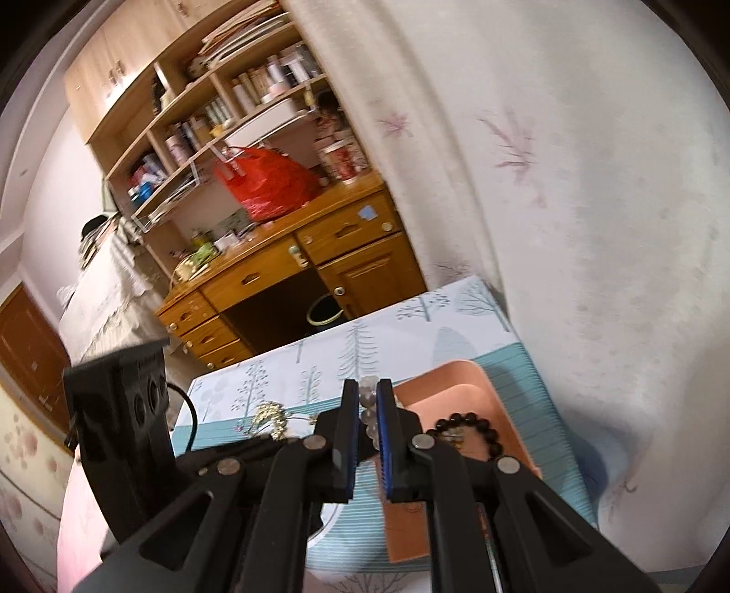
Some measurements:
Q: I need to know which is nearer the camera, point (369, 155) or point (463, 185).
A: point (463, 185)
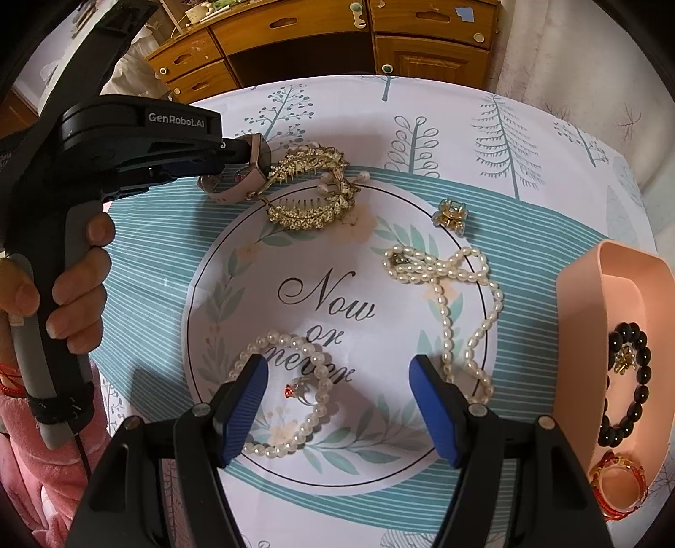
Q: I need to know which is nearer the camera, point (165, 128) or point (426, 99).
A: point (165, 128)
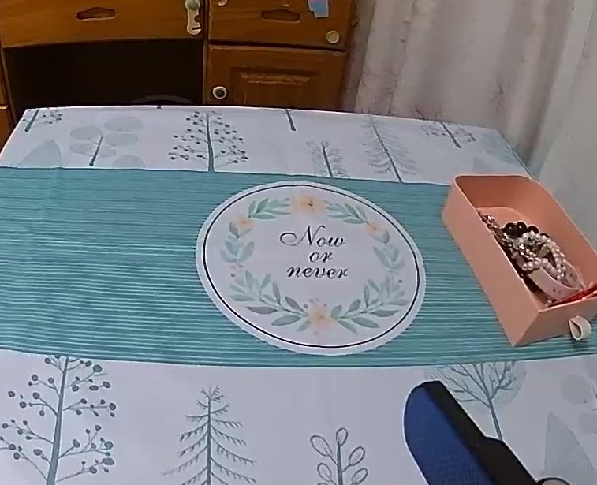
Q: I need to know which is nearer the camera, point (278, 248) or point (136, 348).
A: point (136, 348)
